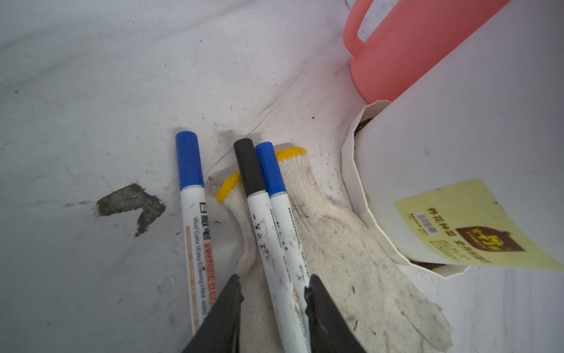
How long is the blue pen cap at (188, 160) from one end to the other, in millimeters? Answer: I make the blue pen cap at (188, 160) about 34 millimeters.
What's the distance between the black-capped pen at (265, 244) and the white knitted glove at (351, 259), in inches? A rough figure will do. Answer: That's roughly 3 inches.
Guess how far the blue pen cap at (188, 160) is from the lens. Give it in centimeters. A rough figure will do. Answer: Estimated at 12 centimeters.
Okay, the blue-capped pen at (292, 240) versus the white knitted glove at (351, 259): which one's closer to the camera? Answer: It looks like the blue-capped pen is nearer.
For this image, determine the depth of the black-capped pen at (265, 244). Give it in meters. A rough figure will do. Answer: Somewhere near 0.11 meters.
